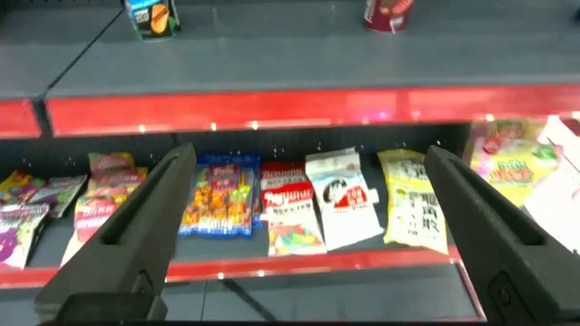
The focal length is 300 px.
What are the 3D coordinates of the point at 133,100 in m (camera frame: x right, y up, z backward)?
(-0.171, 0.077, -0.328)

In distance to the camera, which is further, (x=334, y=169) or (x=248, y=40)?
(x=334, y=169)

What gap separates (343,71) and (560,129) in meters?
0.636

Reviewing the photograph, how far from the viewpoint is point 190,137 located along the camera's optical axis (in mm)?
759

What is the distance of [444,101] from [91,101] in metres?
0.399

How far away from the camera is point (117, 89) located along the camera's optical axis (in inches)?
13.17

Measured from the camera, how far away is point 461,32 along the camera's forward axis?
43.9cm

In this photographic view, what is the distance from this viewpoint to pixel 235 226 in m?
0.652

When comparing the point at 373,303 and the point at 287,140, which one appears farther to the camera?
the point at 373,303

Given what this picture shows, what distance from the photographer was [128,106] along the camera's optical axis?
1.081ft

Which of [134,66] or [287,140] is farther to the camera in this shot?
[287,140]

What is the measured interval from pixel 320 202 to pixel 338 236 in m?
0.087

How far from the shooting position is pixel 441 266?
1019 millimetres

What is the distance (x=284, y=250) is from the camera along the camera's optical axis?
638 mm

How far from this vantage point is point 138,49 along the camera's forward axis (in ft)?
1.349

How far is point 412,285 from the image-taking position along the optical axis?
98.6 centimetres

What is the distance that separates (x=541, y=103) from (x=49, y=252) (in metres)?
0.937

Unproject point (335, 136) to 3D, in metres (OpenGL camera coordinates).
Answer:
(0.126, 0.090, -0.783)

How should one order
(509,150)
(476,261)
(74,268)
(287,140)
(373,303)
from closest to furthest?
(74,268) → (476,261) → (509,150) → (287,140) → (373,303)

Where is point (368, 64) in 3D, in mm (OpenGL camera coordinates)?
(100, 132, -367)

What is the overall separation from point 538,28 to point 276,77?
0.426 m

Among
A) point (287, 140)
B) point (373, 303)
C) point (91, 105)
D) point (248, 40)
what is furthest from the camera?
point (373, 303)

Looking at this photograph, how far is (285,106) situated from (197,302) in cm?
84.3
